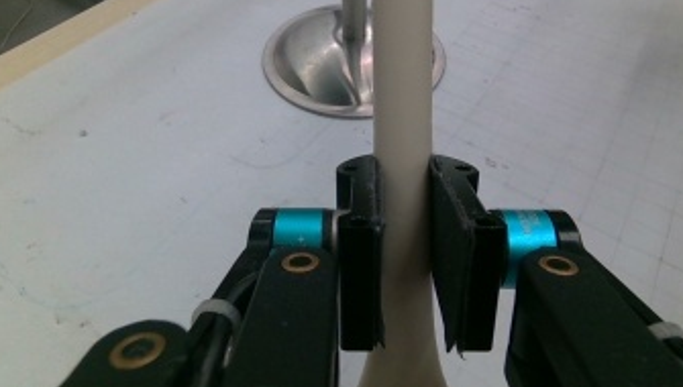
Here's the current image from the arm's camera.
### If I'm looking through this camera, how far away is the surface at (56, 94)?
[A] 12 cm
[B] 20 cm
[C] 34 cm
[C]

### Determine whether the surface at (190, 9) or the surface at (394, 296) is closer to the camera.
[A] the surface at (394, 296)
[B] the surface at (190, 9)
[A]

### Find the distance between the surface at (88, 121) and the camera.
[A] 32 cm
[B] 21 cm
[A]

